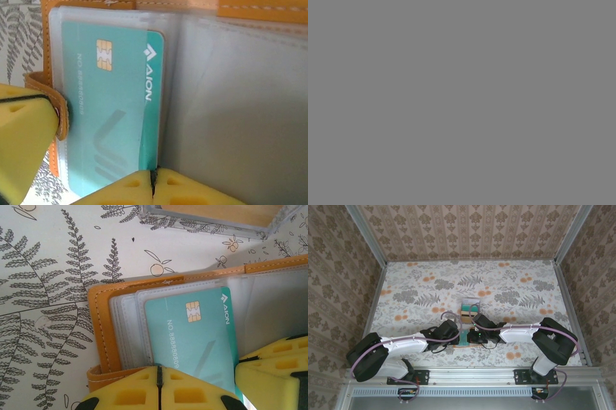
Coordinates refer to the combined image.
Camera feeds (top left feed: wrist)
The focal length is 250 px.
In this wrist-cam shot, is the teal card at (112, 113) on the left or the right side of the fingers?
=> I'm going with left.
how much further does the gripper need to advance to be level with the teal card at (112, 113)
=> About 0.016 metres.
